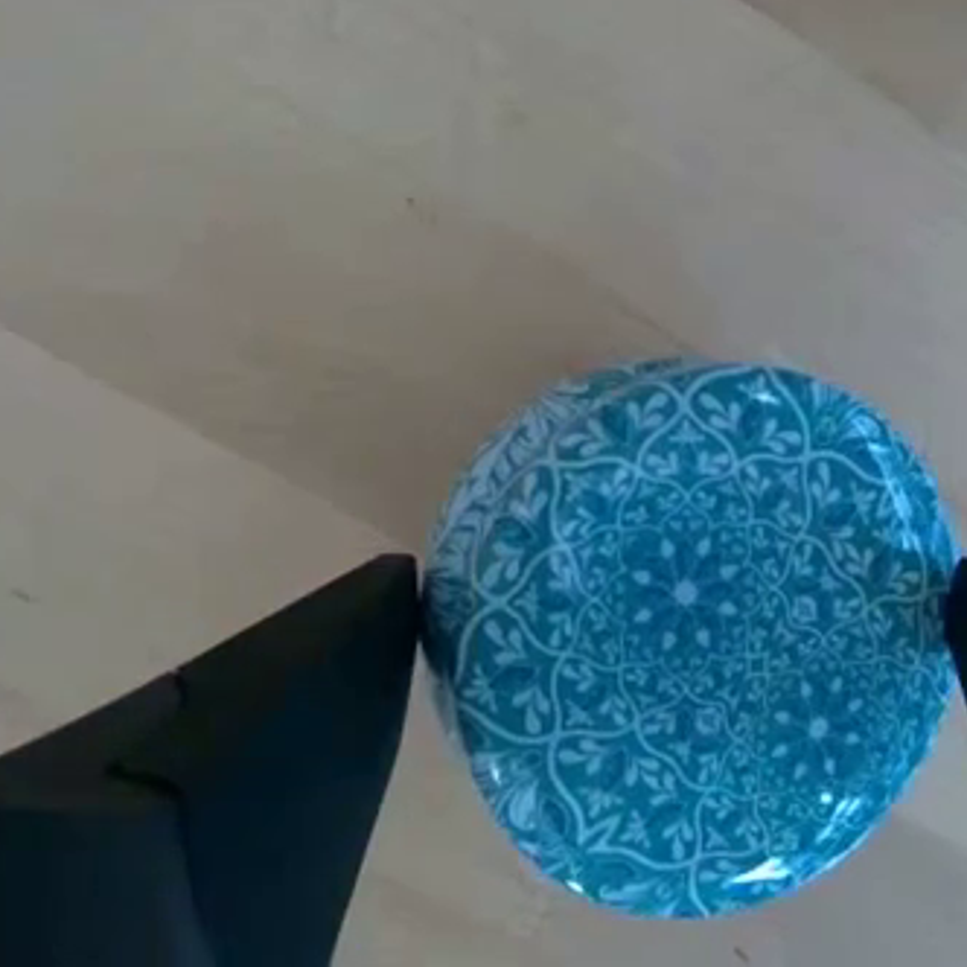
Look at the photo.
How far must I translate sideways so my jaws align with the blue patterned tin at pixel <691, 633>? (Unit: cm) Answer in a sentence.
The side offset from the fingertips to the blue patterned tin at pixel <691, 633> works out to 0.2 cm left.

